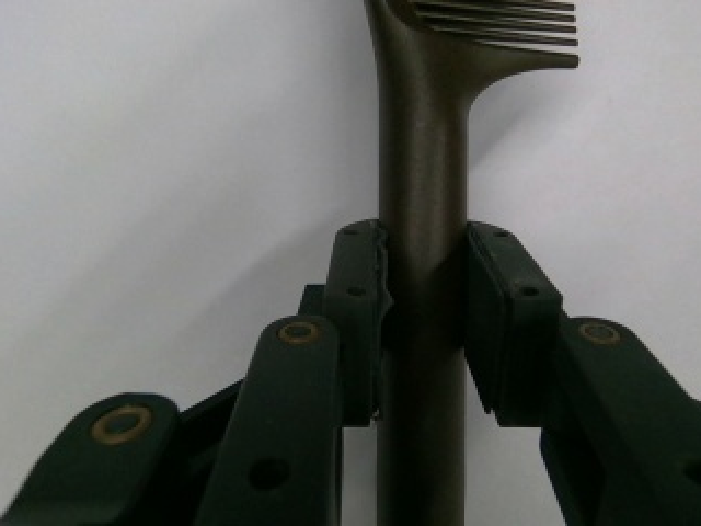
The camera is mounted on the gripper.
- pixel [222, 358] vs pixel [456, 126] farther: pixel [222, 358]
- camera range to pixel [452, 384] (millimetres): 89
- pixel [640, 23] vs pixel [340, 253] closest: pixel [340, 253]
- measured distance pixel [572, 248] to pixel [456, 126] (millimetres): 59
